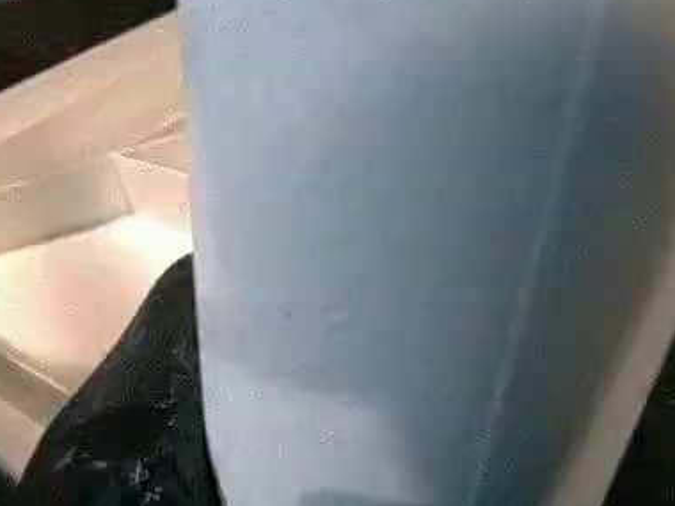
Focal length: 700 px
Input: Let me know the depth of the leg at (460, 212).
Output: It's 4.7 cm away.
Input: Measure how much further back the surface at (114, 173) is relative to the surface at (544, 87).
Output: Depth difference is 25.1 cm.
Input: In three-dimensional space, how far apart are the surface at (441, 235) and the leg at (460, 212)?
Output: About 0.2 cm.
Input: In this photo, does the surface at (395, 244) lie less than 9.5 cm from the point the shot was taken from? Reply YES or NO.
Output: YES
